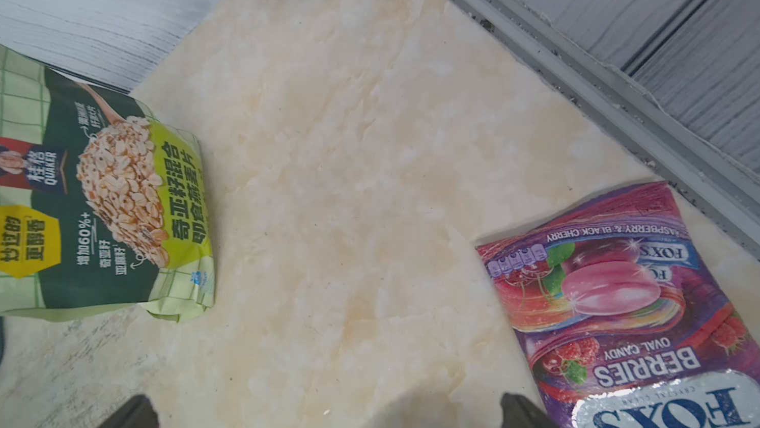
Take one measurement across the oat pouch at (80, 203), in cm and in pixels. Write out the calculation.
Real size ~ 20.1 cm
Endpoints: (63, 319), (98, 86)
Size in the image = sqrt((98 - 63)**2 + (319 - 86)**2) = 236 px
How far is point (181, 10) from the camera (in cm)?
48.3
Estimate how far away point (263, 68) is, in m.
0.414
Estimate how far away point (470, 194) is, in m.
0.291
